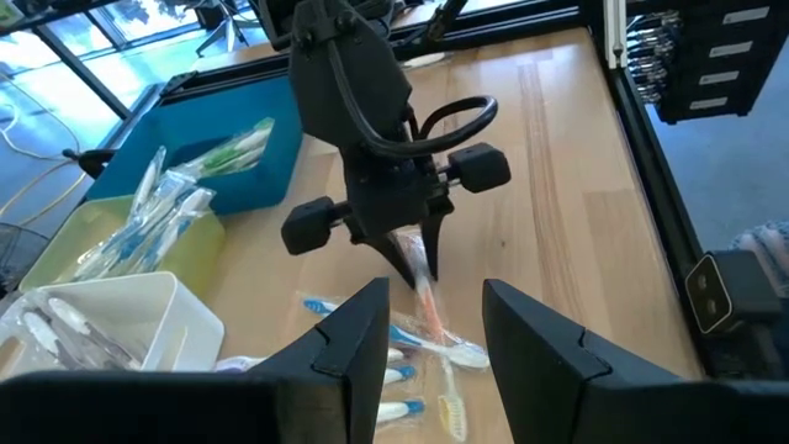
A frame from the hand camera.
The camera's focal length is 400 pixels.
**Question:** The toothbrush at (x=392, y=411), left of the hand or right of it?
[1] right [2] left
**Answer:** [2]

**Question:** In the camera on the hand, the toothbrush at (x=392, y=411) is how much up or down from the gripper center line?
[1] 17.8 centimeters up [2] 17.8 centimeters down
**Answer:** [2]

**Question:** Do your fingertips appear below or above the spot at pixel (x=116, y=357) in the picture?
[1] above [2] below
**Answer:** [1]

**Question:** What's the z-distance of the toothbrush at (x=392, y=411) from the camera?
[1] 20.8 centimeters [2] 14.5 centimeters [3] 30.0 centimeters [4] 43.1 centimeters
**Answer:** [3]

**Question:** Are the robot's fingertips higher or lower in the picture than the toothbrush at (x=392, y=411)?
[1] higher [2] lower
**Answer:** [1]

